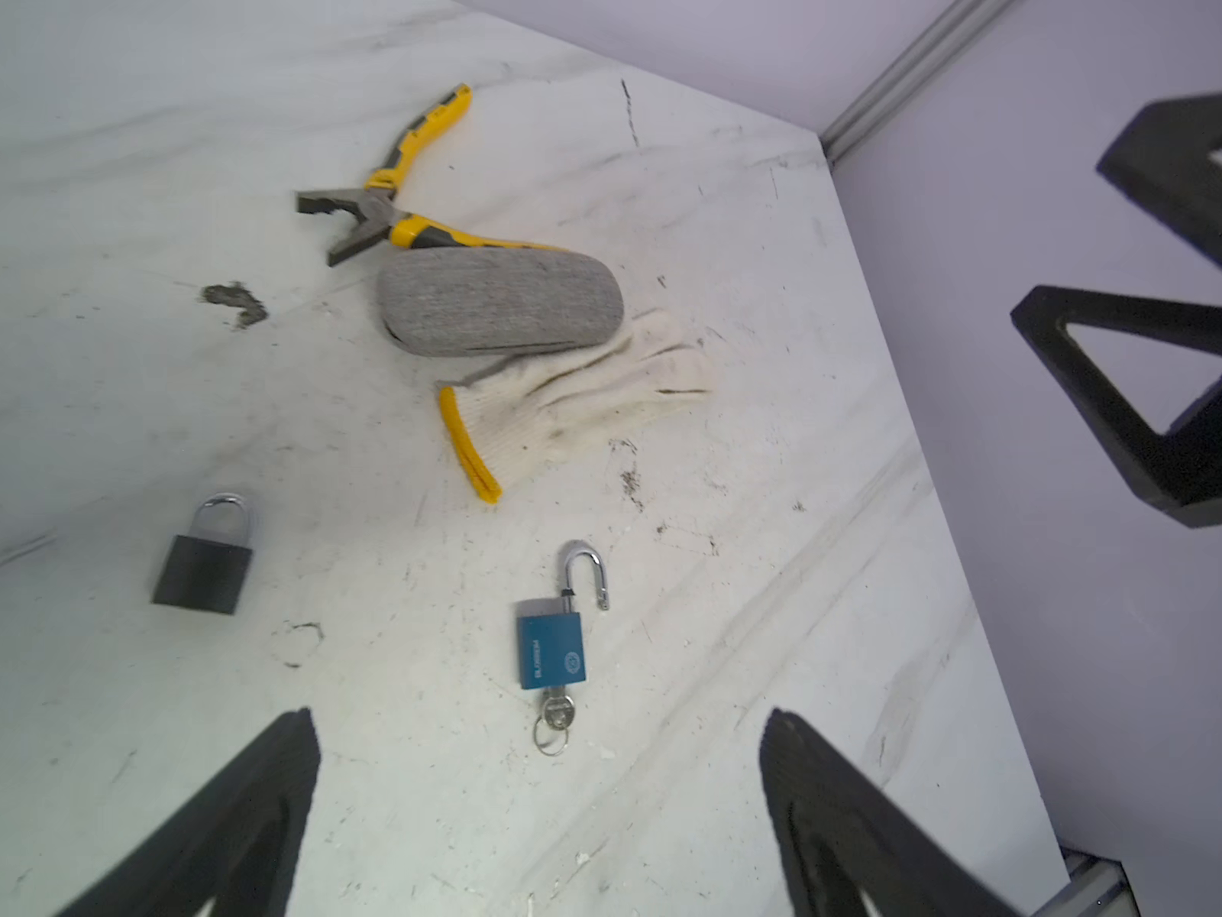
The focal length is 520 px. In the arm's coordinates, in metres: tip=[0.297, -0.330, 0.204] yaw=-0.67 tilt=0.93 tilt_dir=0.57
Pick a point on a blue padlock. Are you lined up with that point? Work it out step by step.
Blue padlock: at (551, 650)
Going straight down, the gripper lands at: (386, 708)
Gap right in the image ≈ 0.082 m
Gap up in the image ≈ 0.025 m
Image right, in the arm's axes = (cos(yaw), sin(yaw)) = (cos(-0.67), sin(-0.67)) = (0.784, -0.621)
Image up, in the arm's axes = (-sin(yaw), cos(yaw)) = (0.621, 0.784)
Move = gap right * image right + gap up * image up = 0.082 * (0.784, -0.621) + 0.025 * (0.621, 0.784) = (0.080, -0.031) m
Target = tip + move = (0.297, -0.330) + (0.080, -0.031) = (0.377, -0.361) m
Distance to move = sqrt(0.080^2 + (-0.031)^2) = 0.086 m
Lined up (within 0.02 m)? 0.086 >= 0.02, so no
